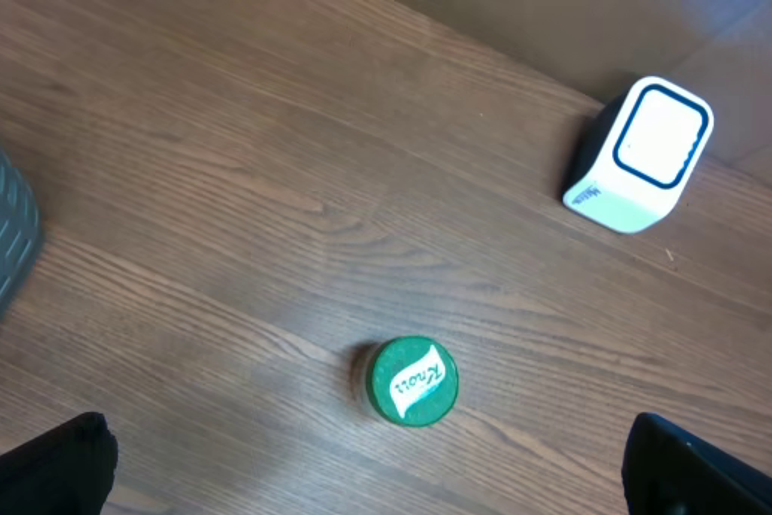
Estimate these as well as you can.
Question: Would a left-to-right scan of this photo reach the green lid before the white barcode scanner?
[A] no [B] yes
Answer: [B]

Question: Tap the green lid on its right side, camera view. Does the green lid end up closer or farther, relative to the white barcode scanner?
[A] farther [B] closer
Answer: [A]

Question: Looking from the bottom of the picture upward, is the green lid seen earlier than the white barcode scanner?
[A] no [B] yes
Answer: [B]

